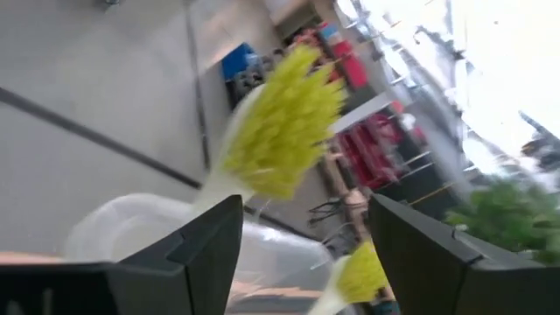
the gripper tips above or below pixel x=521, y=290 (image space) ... Above.
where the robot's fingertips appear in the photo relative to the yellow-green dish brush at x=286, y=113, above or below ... Below.
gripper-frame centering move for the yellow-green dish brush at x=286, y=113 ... Left by 0.008 m, up by 0.034 m.
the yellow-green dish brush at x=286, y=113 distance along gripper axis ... 0.018 m.
